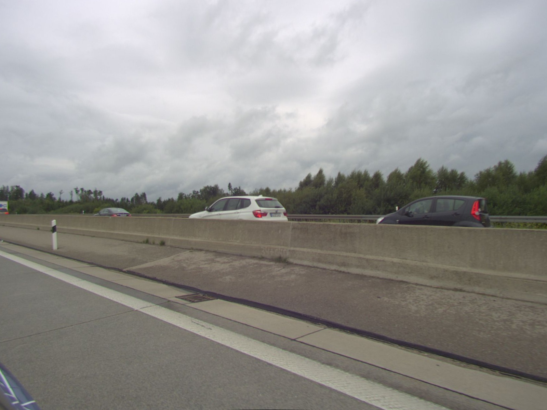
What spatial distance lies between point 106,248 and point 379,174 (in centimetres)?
5312

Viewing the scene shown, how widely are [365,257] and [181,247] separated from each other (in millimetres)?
6089

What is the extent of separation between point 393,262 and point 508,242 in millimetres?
1707

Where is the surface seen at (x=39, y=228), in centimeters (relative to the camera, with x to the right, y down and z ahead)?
(-1448, 138, 2098)

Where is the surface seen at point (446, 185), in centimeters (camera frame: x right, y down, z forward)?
(2730, -308, 5405)

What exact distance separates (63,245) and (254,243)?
31.7 feet

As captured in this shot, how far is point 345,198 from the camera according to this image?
171 ft

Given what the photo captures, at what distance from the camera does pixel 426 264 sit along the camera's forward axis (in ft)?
18.3

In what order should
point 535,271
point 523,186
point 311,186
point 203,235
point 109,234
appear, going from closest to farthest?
1. point 535,271
2. point 203,235
3. point 109,234
4. point 523,186
5. point 311,186

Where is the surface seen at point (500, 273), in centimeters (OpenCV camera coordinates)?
(322, 94, 486)

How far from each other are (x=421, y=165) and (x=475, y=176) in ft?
25.2

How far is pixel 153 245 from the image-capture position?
37.8 ft

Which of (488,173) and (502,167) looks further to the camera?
(502,167)

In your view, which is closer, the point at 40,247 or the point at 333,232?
the point at 333,232

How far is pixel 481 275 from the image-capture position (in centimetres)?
500

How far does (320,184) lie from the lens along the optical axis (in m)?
64.7

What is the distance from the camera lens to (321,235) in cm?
715

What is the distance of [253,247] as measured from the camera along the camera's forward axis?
27.7 ft

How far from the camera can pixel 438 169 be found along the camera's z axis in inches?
2194

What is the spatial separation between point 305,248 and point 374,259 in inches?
64.2

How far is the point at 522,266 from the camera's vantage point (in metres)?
4.70

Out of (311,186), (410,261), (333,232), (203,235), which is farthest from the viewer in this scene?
(311,186)
